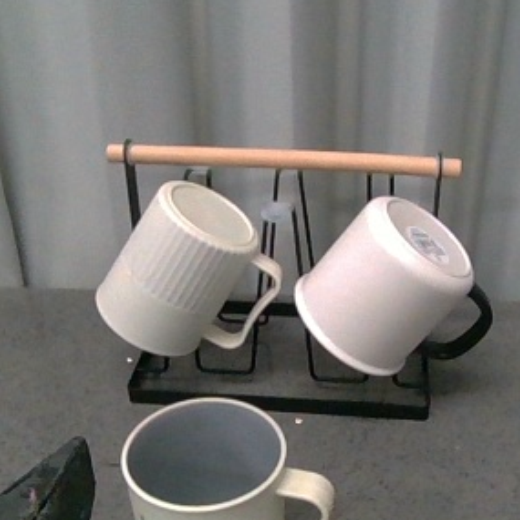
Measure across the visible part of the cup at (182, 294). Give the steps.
True size ≈ 11.5 cm
Edges: (146, 349), (239, 209)
Size in pixels = √((239 − 146)² + (349 − 209)²) = 168 px
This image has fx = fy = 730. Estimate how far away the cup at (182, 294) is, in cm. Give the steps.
Depth = focal length × true size ÷ size in pixels = 730 × 11.5 ÷ 168 = 50.0 cm
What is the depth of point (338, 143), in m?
0.665
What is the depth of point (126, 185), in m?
0.546
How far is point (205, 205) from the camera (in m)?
0.493
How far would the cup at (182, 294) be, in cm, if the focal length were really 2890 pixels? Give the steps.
Depth = focal length × true size ÷ size in pixels = 2890 × 11.5 ÷ 168 = 197.8 cm
